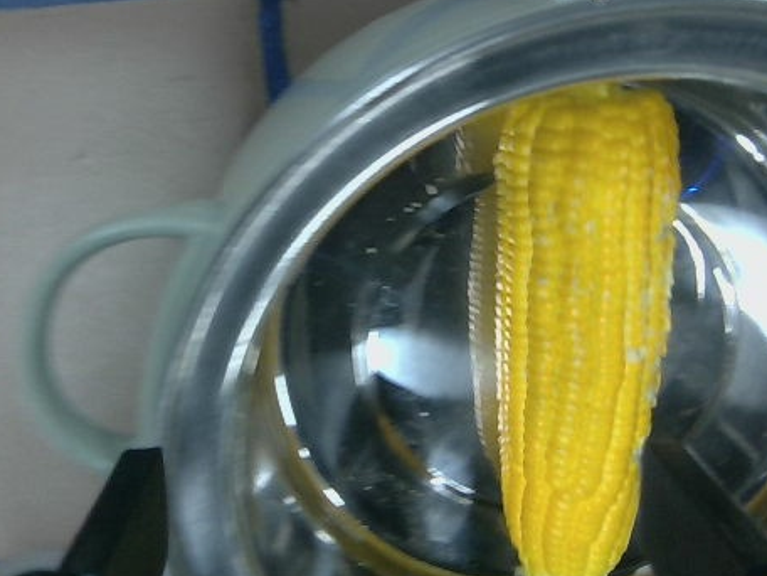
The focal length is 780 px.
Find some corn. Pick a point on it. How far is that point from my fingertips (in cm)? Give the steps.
Where the fingertips would meet: at (396, 463), depth ~ 16.0 cm
Corn: at (587, 155), depth ~ 20.1 cm
Ahead = object depth - fingertip depth = 20.1 - 16.0 = 4.1 cm
Right of the fingertips ~ 5.2 cm
Down from the fingertips ~ -6.5 cm
Straight-line distance = sqrt(ahead**2 + right**2 + down**2) = sqrt(4.1**2 + 5.2**2 + (-6.5)**2) = 9.3 cm
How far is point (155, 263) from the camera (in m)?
0.308
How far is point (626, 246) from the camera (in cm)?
20.6
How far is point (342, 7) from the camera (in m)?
0.287
